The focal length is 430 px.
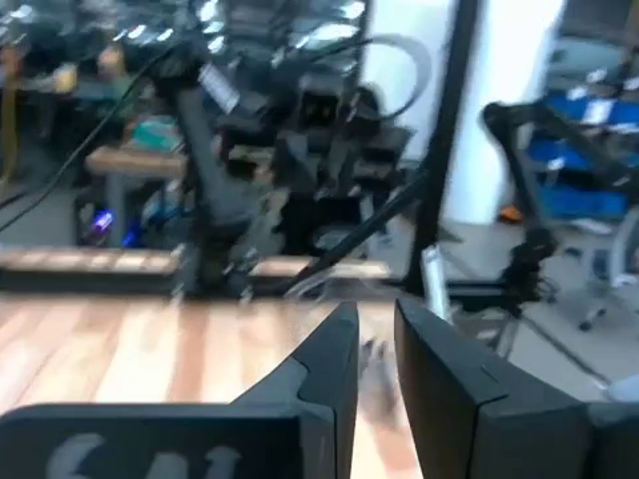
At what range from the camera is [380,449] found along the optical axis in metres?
0.447

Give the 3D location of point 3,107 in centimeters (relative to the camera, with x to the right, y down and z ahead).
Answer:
(-275.4, -115.4, 382.9)

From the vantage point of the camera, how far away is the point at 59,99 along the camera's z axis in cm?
385.3

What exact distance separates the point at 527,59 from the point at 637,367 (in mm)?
3303

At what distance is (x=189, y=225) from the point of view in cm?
67.4

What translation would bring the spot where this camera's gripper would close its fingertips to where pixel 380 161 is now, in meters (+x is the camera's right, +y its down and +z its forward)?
(0.055, -0.109, 0.382)

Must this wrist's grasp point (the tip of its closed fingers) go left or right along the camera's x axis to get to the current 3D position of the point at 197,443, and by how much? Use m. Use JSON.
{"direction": "left", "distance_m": 0.024}

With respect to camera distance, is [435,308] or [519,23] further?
[519,23]

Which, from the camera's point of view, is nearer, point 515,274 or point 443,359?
point 443,359

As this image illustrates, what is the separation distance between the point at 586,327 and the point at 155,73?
299.1cm

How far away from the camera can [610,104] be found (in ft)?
15.109

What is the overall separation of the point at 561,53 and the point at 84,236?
4978 millimetres

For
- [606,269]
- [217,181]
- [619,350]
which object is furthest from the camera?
[606,269]

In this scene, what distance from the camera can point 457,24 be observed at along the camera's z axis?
65.5 centimetres

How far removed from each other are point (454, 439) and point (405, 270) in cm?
78.7

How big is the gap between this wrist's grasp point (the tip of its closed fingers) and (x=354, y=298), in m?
0.690

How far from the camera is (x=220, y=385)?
1.702ft

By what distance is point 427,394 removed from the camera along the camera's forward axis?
78mm

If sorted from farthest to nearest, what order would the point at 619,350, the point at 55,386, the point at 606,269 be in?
1. the point at 606,269
2. the point at 619,350
3. the point at 55,386

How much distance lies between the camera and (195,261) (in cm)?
72.2

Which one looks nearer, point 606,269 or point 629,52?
point 606,269

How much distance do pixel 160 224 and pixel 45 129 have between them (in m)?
2.175

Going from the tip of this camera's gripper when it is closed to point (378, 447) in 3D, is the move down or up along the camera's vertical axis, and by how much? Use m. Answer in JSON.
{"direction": "down", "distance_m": 0.200}

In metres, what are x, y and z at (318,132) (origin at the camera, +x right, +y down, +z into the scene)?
(0.000, -0.115, 0.465)

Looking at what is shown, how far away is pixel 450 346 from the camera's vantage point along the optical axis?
7.6cm

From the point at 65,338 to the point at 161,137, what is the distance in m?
1.695

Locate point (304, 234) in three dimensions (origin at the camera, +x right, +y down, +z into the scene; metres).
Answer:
(-0.086, -0.026, 2.483)
